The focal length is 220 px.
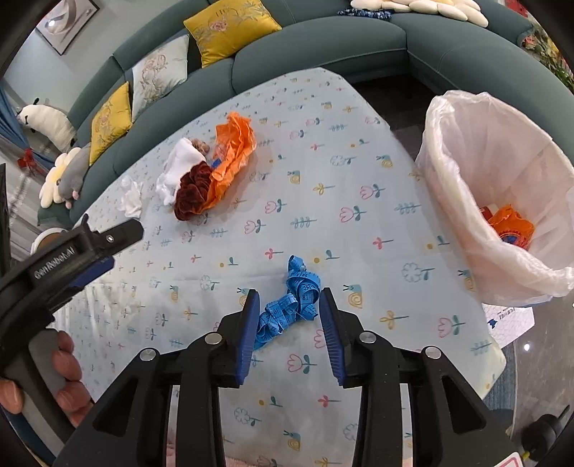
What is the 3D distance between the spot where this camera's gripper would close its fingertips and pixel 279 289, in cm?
6.0

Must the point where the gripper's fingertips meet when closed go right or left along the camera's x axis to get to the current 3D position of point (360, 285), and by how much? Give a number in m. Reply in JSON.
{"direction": "right", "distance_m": 0.055}

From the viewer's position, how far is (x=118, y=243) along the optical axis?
12.1cm

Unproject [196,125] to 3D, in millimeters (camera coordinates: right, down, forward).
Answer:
(-192, -242, 391)

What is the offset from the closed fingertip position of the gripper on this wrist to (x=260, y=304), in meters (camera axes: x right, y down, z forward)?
(-0.025, 0.018, 0.059)

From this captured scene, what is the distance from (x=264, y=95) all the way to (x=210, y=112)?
129 millimetres

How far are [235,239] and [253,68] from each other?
719 mm

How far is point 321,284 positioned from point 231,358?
11.6 centimetres

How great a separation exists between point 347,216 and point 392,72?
2.847 feet

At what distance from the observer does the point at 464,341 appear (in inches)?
4.57

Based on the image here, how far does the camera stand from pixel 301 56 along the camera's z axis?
56.3cm

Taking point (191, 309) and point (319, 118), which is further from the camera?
point (319, 118)

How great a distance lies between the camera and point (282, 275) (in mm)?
193

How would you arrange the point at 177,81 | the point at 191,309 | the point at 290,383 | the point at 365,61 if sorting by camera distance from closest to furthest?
the point at 290,383 → the point at 191,309 → the point at 365,61 → the point at 177,81

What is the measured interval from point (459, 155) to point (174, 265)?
0.419 metres

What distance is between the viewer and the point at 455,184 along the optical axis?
13.1 centimetres

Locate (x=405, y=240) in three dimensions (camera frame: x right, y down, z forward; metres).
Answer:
(0.096, -0.001, 0.165)

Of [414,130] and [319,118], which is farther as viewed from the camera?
[414,130]

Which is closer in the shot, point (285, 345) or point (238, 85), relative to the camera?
point (285, 345)

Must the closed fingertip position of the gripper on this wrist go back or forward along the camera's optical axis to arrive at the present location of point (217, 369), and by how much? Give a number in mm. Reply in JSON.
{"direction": "back", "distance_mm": 64}

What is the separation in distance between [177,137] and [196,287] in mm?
363

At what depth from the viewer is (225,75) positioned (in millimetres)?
654

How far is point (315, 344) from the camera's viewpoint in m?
0.159

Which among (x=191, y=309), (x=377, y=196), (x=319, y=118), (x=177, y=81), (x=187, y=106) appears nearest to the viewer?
(x=377, y=196)

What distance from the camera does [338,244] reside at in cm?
18.5

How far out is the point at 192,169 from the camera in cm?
25.9

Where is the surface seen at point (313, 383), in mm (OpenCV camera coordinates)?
(19, 109, 146)
